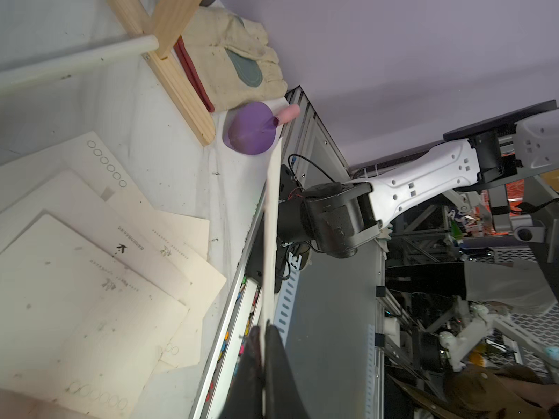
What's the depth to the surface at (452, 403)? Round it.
around 82 cm
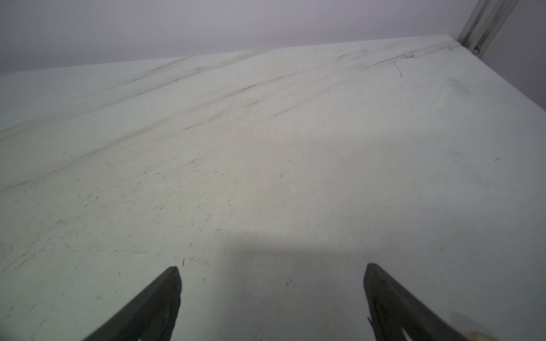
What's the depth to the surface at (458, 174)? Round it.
around 16 cm
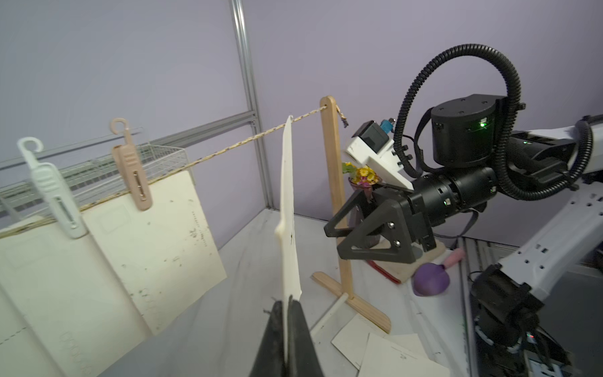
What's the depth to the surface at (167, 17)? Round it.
around 55 cm
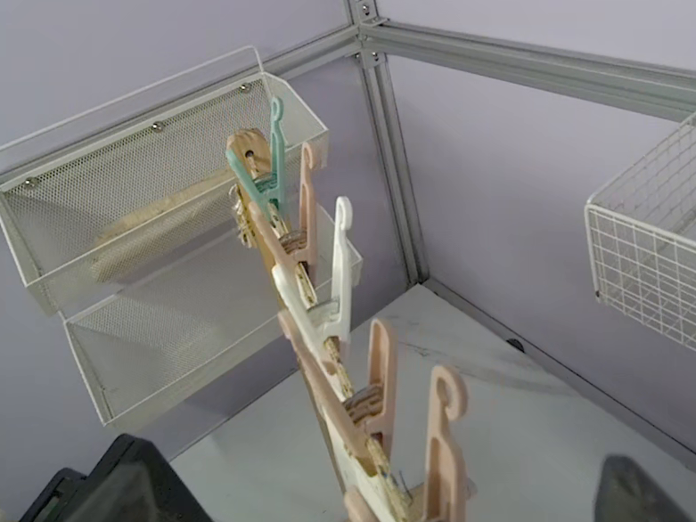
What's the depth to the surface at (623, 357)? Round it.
around 70 cm
